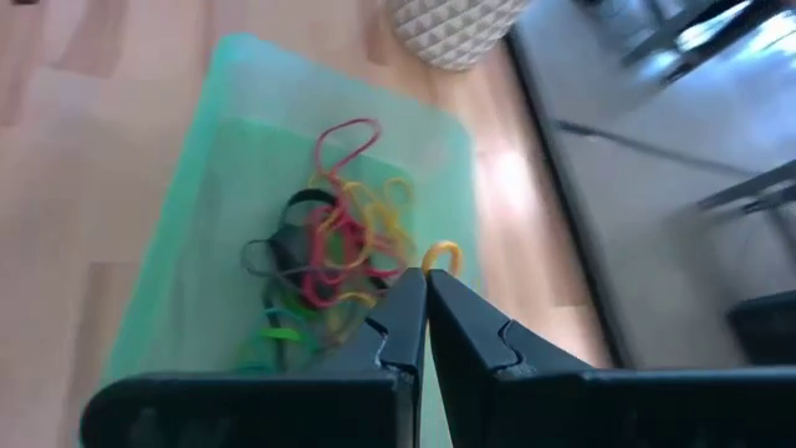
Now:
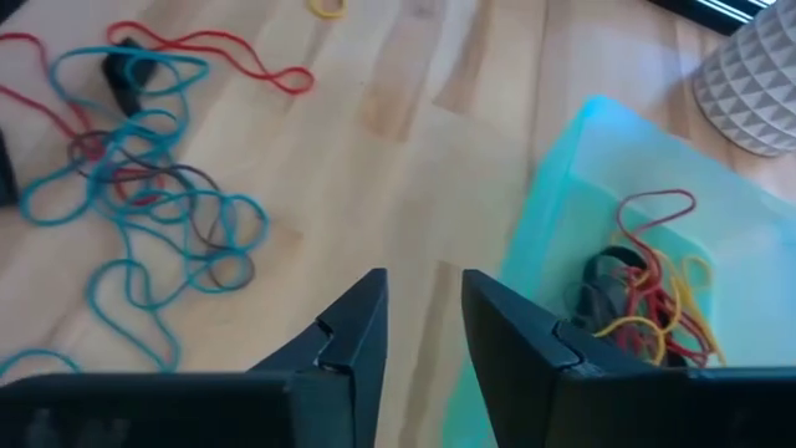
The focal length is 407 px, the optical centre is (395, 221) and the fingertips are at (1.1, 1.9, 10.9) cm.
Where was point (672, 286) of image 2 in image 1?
[364, 215]
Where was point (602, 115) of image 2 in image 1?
[250, 54]
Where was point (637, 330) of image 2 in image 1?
[325, 270]
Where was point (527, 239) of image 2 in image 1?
[177, 209]
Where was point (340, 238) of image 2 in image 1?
out of view
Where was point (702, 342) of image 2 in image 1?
[396, 258]
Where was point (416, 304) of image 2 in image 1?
[61, 321]
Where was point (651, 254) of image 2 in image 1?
[344, 188]
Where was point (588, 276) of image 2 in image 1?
[279, 229]
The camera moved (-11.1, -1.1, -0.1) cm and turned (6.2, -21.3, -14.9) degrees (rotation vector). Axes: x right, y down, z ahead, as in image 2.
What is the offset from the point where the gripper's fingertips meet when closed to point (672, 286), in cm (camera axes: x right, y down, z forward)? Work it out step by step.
Match in image 1: (364, 215)
Lens distortion: small
Corrected for the turn = (364, 215) rotated by (-6.2, 21.3, 14.9) degrees = (514, 272)
Shift in x = 514 - 672 = -158 px
Pixels from centre = 514 - 395 = 119 px
Depth = (focal length × move right - pixels from centre × move ahead) / shift = (407 × (-11.1) - 119 × (-0.1)) / (-158) = (-4517.7 - (-11.9)) / (-158) = -4505.8 / (-158) = 28.5 cm
Right of the camera ≈ 19.6 cm
Down from the camera ≈ 4.6 cm
From the fingertips = (right, down, depth) - fingertips = (19.6, 4.6, 28.5) - (1.1, 1.9, 10.9) = (18.5, 2.7, 17.6) cm
Between the fingers? no
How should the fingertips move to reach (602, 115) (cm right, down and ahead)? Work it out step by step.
Match in image 1: (250, 54)
Lens distortion: small
Corrected for the turn = (250, 54) rotated by (-6.2, 21.3, 14.9) degrees = (446, 99)
Shift in x = 446 - 602 = -156 px
Pixels from centre = 446 - 395 = 51 px
Depth = (focal length × move right - pixels from centre × move ahead) / shift = (407 × (-11.1) - 51 × (-0.1)) / (-156) = (-4517.7 - (-5.1)) / (-156) = -4512.6 / (-156) = 28.9 cm
Right of the camera = (x - centre x) × depth / focal length = (602 - 395) × 28.9 / 407 = 14.7 cm
Down from the camera = (y - centre y) × depth / focal length = (115 - 221) × 28.9 / 407 = -7.5 cm
From the fingertips = (right, down, depth) - fingertips = (14.7, -7.5, 28.9) - (1.1, 1.9, 10.9) = (13.6, -9.4, 18.0) cm
Between the fingers? no
